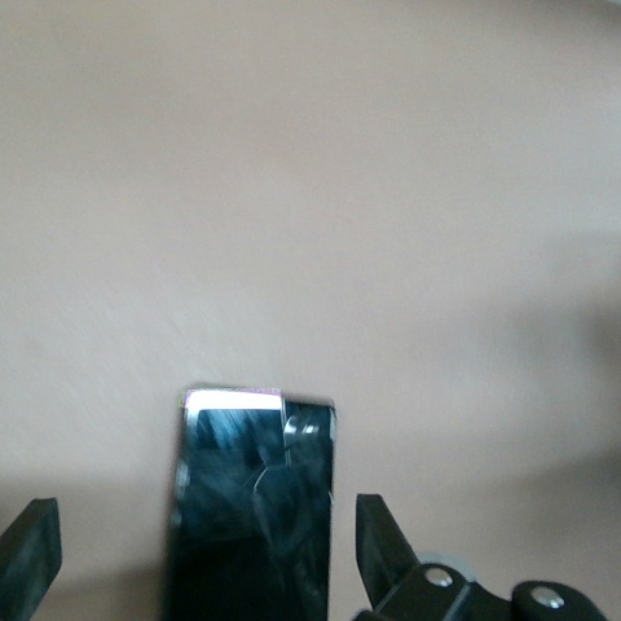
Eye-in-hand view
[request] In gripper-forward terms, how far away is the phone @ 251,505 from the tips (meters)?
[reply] 0.056 m
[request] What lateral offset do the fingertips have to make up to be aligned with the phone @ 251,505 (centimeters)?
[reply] 1.4 cm right
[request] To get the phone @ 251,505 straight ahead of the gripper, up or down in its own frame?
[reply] down
